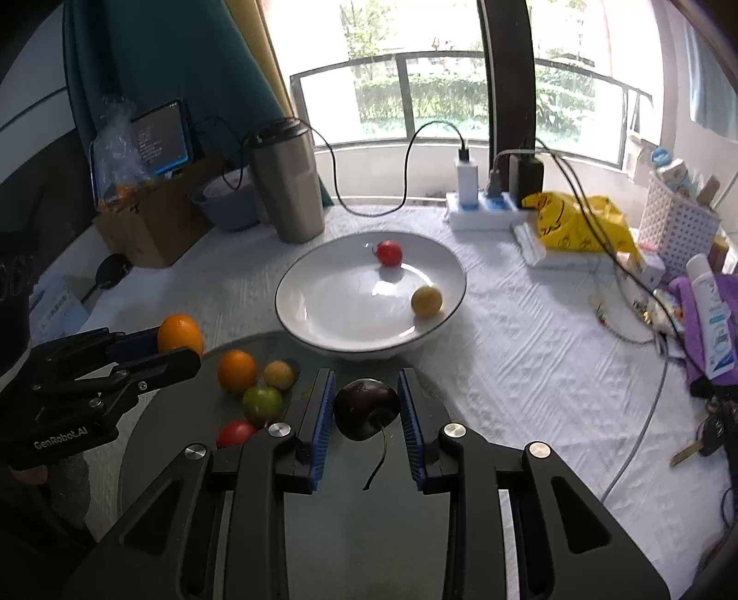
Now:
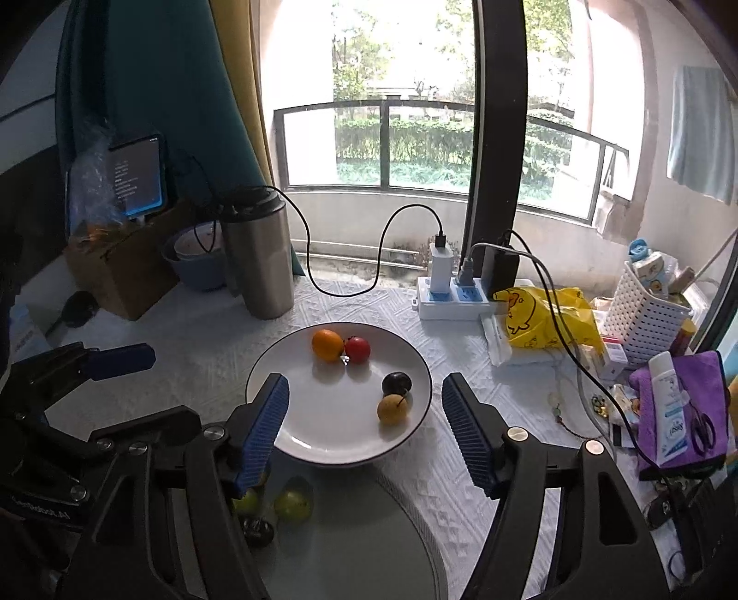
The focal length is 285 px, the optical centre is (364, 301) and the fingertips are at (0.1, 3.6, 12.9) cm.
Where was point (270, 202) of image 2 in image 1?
[292, 128]
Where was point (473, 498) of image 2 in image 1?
[518, 397]
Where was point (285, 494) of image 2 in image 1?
[313, 386]
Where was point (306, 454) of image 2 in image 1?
[336, 345]
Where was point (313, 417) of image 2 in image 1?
[345, 314]
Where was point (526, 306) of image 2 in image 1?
[555, 206]
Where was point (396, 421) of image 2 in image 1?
[430, 312]
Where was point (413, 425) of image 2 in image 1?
[447, 313]
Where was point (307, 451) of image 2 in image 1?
[338, 343]
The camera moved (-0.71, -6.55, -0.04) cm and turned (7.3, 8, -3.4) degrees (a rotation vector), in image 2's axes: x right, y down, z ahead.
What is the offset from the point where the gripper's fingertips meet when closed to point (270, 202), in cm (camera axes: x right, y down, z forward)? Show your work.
In image 1: (292, 128)
Lens distortion: too large to triangulate
Estimated depth ≈ 30.9 cm
Right of the camera ≈ -11.2 cm
Down from the camera ≈ -11.7 cm
From the fingertips = (right, down, depth) - fingertips = (-11.2, -11.7, 30.9) - (0.1, 3.6, 12.9) = (-11.3, -15.3, 18.0) cm
Is that point where the fingertips would close? no
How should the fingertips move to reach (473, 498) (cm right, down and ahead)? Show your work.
In image 1: (518, 397)
Lens distortion: too large to triangulate
Estimated depth ≈ 18.1 cm
Right of the camera ≈ 8.9 cm
Down from the camera ≈ 16.3 cm
From the fingertips = (right, down, depth) - fingertips = (8.9, 16.3, 18.1) - (0.1, 3.6, 12.9) = (8.8, 12.7, 5.2) cm
Is that point where the fingertips would close? no
